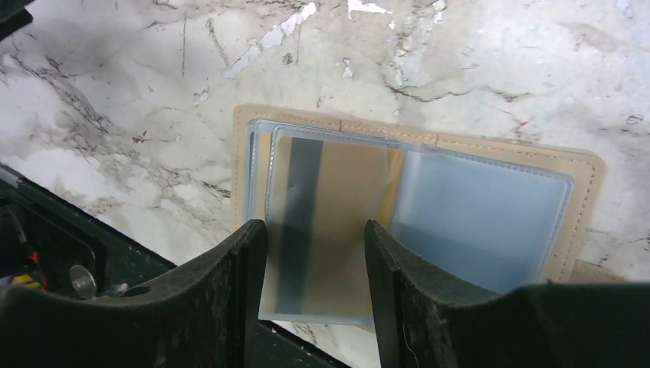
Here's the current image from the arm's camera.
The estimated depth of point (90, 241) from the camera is 251 mm.
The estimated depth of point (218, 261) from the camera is 95 mm.
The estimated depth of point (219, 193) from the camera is 193 mm.
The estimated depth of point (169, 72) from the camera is 187 mm.
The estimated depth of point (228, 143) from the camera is 182 mm.
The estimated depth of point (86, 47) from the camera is 208 mm.
